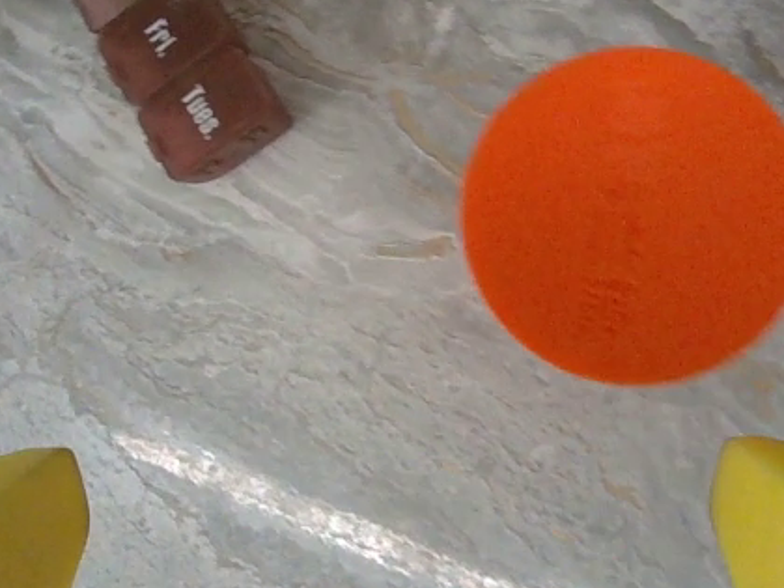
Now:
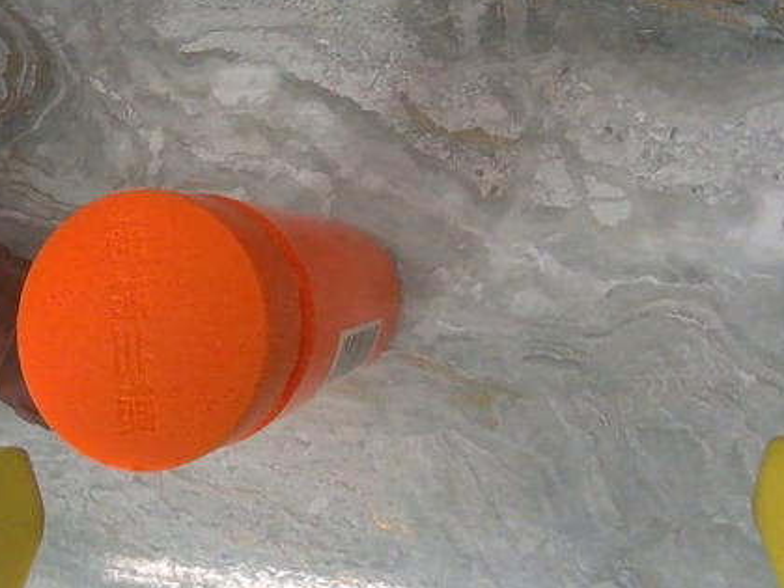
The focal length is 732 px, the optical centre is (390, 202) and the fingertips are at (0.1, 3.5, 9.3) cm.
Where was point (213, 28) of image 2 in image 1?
out of view
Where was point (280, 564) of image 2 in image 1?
[485, 501]
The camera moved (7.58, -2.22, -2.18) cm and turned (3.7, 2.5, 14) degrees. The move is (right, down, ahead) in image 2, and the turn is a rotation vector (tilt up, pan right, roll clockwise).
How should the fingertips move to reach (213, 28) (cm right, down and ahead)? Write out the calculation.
Match in image 1: out of view, so can't triangulate
Depth by eye ~ 25.2 cm
Right of the camera = (x - centre x) * depth / focal length = (213 - 390) * 25.2 / 732 = -6.1 cm
Down from the camera = (y - centre y) * depth / focal length = (28 - 202) * 25.2 / 732 = -6.0 cm
Offset = (right, down, depth) - fingertips = (-6.1, -6.0, 25.2) - (0.1, 3.5, 9.3) = (-6.2, -9.5, 15.9) cm
Between the fingers? no
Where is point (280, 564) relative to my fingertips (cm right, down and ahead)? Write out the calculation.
Match in image 1: (485, 501)
Lens distortion: small
Without the rotation = (485, 501) rotated by (-3.7, -2.5, -14) degrees = (532, 526)
Disparity in x = 532 - 280 = 252 px
Pixels from centre = 532 - 390 = 142 px
Depth = (focal length * move right - pixels from centre * move ahead) / disparity = (732 * 7.58 - 142 * (-2.18)) / 252 = (5548.56 - (-309.56)) / 252 = 5858.12 / 252 = 23.2 cm
Right of the camera = (x - centre x) * depth / focal length = (280 - 390) * 23.2 / 732 = -3.5 cm
Down from the camera = (y - centre y) * depth / focal length = (564 - 202) * 23.2 / 732 = 11.5 cm
Offset = (right, down, depth) - fingertips = (-3.5, 11.5, 23.2) - (0.1, 3.5, 9.3) = (-3.6, 8.0, 13.9) cm
Between the fingers? no
